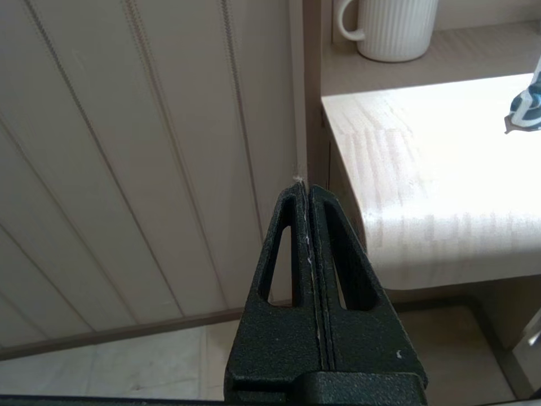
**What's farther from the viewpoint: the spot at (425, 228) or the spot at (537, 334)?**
the spot at (537, 334)

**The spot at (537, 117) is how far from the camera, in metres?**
0.320m

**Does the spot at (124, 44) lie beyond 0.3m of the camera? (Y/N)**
Y

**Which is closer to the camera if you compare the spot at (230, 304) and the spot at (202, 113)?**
the spot at (202, 113)

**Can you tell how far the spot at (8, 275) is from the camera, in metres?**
0.777m

